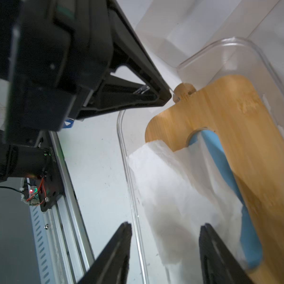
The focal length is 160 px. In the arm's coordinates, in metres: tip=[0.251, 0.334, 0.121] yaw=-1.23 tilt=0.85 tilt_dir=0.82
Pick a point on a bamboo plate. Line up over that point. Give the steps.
Bamboo plate: at (253, 147)
Going straight down, the gripper lands at: (169, 228)
Error right in the picture ≈ 0.055 m
Error up in the picture ≈ 0.051 m
Picture right, in the arm's axes = (cos(yaw), sin(yaw)) = (cos(-1.23), sin(-1.23)) = (0.334, -0.942)
Picture up, in the arm's axes = (-sin(yaw), cos(yaw)) = (0.942, 0.334)
Move = error right × picture right + error up × picture up = 0.055 × (0.334, -0.942) + 0.051 × (0.942, 0.334) = (0.066, -0.035) m
Target = tip + move = (0.251, 0.334) + (0.066, -0.035) = (0.317, 0.299) m
Length of the move = √(0.066² + (-0.035)²) = 0.075 m
Lined up to begin with (within 0.02 m)? 0.075 ≥ 0.02, so no
